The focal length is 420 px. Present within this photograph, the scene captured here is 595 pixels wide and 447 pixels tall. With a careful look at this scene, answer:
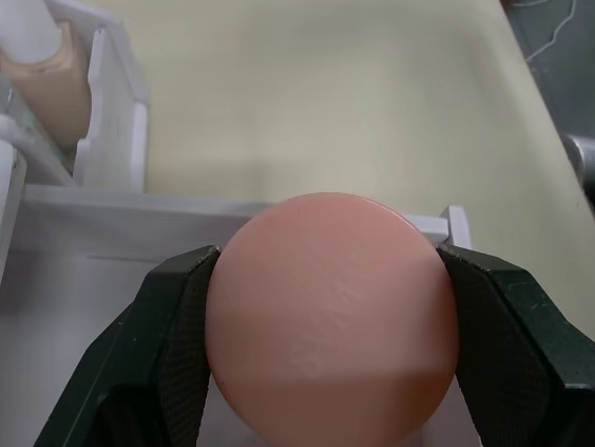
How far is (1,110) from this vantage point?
0.151 m

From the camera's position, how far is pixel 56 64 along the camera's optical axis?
0.184m

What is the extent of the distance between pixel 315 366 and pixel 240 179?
17.9 cm

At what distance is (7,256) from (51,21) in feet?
0.400

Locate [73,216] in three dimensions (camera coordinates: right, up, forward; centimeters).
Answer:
(-6.5, 0.2, 11.9)

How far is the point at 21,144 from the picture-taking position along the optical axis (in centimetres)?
11.6

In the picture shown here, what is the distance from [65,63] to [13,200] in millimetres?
109

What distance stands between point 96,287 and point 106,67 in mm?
117

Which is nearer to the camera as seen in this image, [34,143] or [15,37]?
[34,143]

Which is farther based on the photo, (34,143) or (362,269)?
(34,143)

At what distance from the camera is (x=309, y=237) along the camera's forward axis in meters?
0.083

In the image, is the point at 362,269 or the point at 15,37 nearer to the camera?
the point at 362,269

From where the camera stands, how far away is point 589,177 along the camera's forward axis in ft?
1.204

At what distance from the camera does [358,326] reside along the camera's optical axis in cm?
7.8

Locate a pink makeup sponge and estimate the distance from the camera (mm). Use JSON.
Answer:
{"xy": [332, 310], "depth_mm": 78}

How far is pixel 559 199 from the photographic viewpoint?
0.247 metres

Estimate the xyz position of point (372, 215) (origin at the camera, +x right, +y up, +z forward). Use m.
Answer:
(0.015, 0.002, 0.086)

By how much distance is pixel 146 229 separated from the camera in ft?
0.412
